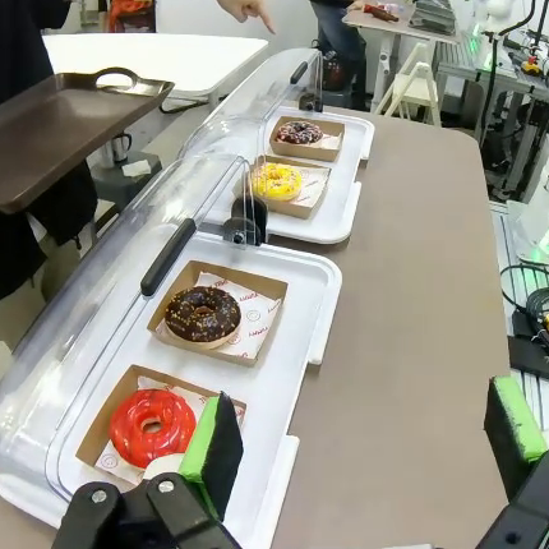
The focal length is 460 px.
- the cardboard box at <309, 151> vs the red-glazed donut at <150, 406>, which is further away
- The cardboard box
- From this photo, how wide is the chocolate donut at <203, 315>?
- 8.9 centimetres
